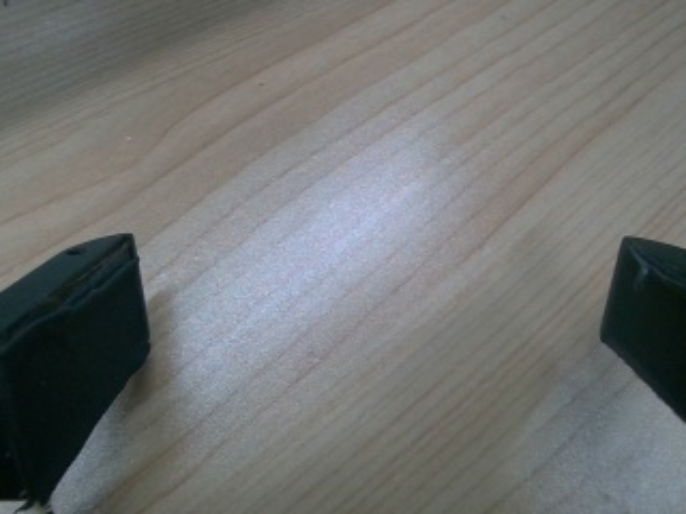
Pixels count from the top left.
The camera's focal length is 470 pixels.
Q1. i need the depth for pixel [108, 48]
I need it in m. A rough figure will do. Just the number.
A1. 0.13

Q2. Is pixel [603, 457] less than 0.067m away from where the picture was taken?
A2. No

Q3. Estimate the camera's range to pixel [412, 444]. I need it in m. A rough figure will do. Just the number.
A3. 0.10

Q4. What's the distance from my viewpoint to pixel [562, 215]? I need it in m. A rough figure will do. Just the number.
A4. 0.12

